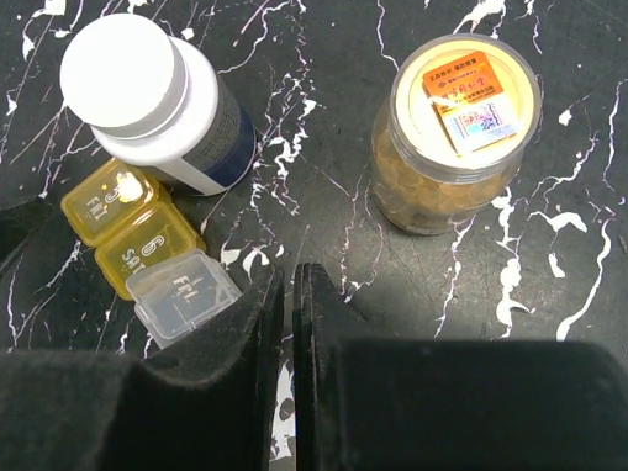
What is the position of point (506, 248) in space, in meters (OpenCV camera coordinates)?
(0.085, 0.006, 0.214)

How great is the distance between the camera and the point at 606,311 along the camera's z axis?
0.676 feet

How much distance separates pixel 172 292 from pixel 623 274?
0.191m

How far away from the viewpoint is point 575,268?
0.687 feet

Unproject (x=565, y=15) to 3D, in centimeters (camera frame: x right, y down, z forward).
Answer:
(11.8, -10.4, 22.2)

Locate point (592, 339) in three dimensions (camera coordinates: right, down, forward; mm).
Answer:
(118, 44, 206)

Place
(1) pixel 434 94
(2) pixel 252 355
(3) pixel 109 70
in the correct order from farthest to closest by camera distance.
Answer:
(3) pixel 109 70 > (1) pixel 434 94 > (2) pixel 252 355

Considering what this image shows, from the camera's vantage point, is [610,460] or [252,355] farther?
[252,355]

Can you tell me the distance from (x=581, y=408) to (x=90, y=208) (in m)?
0.218

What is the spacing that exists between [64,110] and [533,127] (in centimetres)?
22.7

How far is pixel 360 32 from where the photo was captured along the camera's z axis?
0.767 ft

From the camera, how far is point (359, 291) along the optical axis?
220 mm

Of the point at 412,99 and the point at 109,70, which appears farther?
the point at 109,70

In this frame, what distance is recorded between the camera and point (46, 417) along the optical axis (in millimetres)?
31

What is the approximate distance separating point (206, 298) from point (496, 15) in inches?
7.38

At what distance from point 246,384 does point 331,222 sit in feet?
0.481

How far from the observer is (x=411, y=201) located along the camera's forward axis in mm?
161

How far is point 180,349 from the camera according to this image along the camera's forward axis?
3.14 inches

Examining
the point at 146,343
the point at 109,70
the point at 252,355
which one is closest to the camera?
the point at 252,355

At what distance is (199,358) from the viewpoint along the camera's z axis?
74 mm

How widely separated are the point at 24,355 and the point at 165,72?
0.433 ft

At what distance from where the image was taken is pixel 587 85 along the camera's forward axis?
217mm
